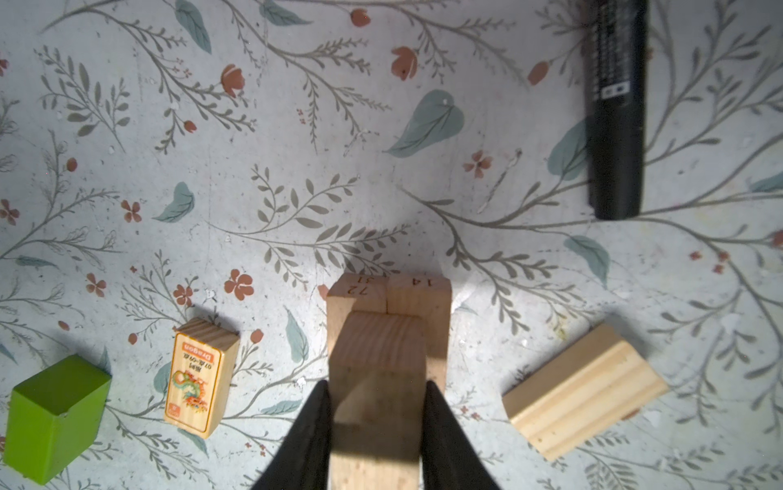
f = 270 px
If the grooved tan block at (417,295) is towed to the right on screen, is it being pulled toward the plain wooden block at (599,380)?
Yes.
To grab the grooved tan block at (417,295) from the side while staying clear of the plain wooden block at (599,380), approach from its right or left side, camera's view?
Left.
